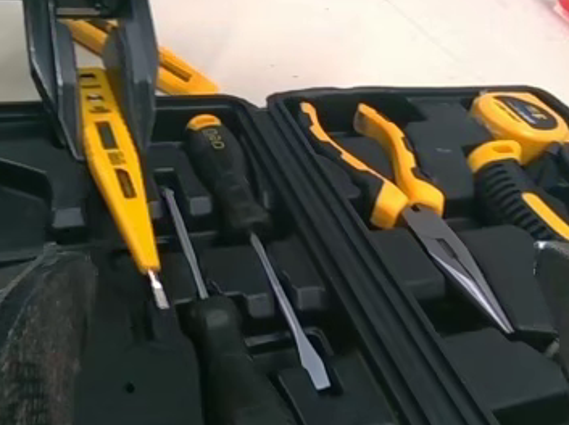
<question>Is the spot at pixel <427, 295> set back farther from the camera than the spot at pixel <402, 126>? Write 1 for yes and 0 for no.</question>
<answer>0</answer>
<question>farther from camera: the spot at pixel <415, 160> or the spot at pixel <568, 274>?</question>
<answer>Looks like the spot at pixel <415, 160>.</answer>
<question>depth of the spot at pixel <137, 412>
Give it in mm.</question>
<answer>182 millimeters from the camera.</answer>
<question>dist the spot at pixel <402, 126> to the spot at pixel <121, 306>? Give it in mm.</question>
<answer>It's about 204 millimeters.</answer>
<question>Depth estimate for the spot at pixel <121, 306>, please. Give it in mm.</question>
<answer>The camera is 214 millimeters from the spot at pixel <121, 306>.</answer>
